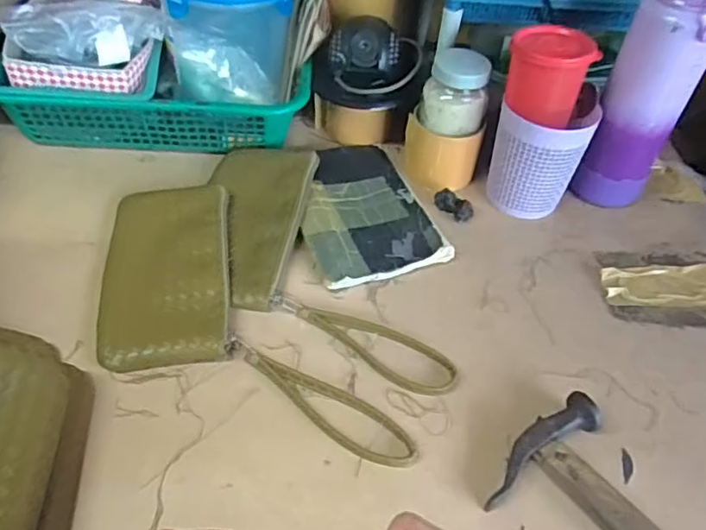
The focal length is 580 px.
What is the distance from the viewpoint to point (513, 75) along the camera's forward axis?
0.562 m

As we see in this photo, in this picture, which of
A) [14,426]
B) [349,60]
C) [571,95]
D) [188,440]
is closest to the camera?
[14,426]

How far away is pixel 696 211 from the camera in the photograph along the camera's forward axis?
25.97 inches

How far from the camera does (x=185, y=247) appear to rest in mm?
551

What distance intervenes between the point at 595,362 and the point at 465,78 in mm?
302

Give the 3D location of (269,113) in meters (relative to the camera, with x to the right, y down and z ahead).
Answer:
(-0.091, -0.165, 0.630)

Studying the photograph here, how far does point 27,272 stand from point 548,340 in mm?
485

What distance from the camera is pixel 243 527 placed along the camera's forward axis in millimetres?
403

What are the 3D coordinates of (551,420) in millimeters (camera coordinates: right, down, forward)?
(155, 122, 451)

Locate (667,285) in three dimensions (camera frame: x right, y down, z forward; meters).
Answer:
(0.315, 0.020, 0.579)

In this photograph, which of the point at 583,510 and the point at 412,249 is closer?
the point at 583,510

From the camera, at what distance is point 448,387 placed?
484 millimetres

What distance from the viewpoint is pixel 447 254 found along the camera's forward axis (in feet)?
1.907

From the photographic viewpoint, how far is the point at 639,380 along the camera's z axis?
50.2 centimetres

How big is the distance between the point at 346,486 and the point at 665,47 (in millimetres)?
471

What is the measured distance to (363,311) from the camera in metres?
0.538

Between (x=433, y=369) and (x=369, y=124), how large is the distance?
1.087 feet

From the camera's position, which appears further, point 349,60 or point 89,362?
point 349,60

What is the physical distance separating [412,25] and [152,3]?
1.088 ft

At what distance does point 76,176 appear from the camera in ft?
2.045

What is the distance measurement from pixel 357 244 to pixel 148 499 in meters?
0.293

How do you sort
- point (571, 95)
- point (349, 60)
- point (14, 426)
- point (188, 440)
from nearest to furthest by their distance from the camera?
point (14, 426)
point (188, 440)
point (571, 95)
point (349, 60)

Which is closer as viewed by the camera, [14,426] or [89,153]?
[14,426]
